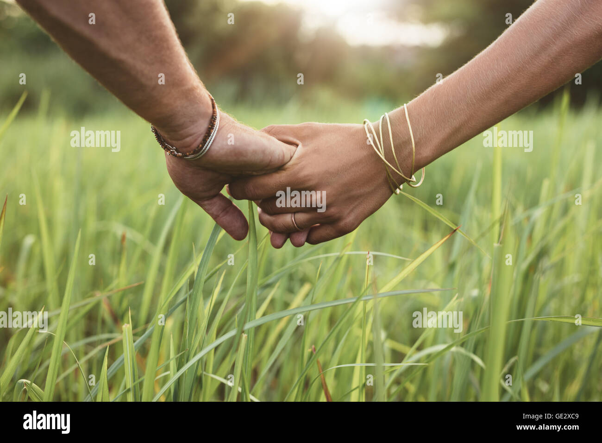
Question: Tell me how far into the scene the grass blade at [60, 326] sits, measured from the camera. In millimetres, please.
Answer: 371

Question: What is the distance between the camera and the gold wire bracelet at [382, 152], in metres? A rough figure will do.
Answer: 0.45

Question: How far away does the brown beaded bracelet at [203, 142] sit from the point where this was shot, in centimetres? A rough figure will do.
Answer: 42

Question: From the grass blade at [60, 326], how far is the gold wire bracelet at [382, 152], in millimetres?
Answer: 277

